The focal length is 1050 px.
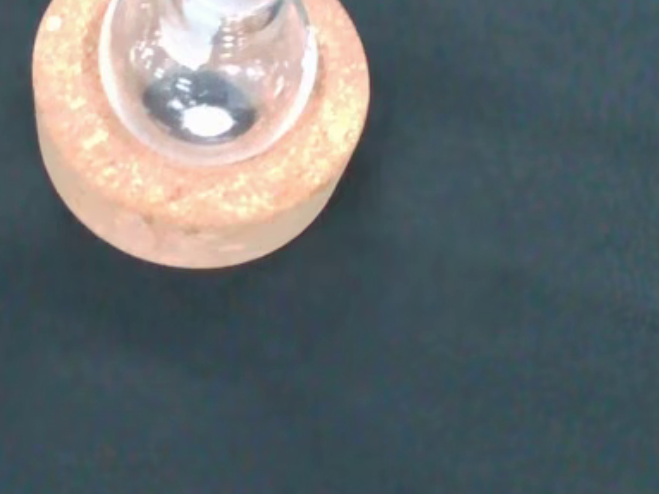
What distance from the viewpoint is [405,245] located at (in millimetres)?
268

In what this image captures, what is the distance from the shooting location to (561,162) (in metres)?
0.287

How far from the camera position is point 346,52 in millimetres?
250

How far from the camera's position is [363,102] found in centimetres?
24.7

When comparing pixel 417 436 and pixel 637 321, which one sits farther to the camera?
pixel 637 321

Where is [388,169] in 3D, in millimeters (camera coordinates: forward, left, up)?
(275, -15, 20)

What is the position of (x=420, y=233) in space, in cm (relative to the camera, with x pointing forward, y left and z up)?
(27.0, -2.3, 0.4)

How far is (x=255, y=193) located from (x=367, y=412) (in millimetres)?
59

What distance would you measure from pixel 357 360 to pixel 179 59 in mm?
84

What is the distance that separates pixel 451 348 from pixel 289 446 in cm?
4.8

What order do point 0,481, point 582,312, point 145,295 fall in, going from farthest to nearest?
point 582,312 > point 145,295 > point 0,481

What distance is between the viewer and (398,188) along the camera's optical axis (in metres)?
0.273

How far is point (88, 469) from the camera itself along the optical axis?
9.11 inches

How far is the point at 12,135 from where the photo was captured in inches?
10.05

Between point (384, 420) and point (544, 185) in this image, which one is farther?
point (544, 185)

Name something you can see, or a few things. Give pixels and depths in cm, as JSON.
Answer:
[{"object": "small round-bottom flask", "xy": [209, 76], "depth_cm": 22.7}]

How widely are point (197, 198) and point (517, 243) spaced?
0.090 m

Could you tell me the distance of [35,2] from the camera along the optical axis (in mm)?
270
